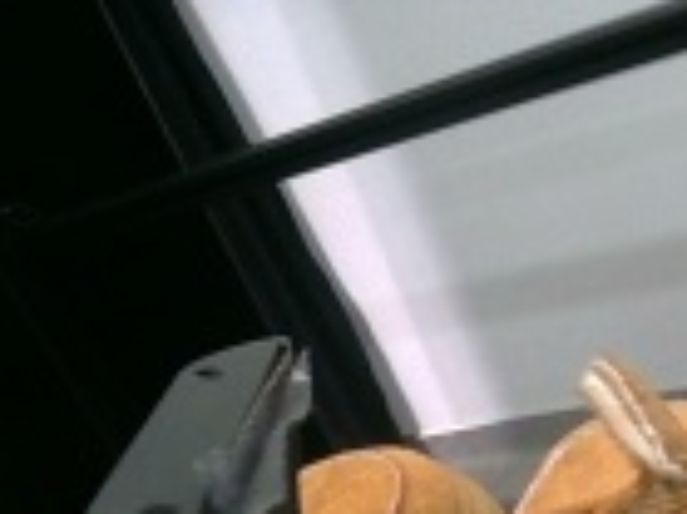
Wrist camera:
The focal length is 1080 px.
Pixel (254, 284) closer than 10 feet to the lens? Yep.
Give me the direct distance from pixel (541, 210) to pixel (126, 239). 2.1 feet or so.
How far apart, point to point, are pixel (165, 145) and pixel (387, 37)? Best guess: 1.2 feet.
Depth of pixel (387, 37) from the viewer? It's about 5.3 feet away.
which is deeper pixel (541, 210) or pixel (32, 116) Pixel (541, 210), I'd say.
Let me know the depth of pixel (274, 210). About 5.3 feet from the camera.
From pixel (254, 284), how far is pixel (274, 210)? roughly 0.4 feet
